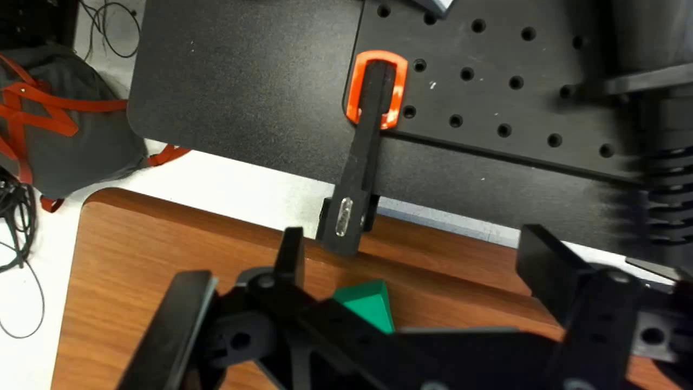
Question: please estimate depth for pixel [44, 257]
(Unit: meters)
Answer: Looks like 1.163 m.

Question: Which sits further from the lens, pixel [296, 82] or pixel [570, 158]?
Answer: Pixel [296, 82] is farther.

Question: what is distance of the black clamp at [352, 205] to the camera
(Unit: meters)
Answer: About 0.193 m from the camera.

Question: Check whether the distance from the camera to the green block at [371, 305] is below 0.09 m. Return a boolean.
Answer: False

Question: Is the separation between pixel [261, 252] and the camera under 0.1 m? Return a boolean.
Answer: False

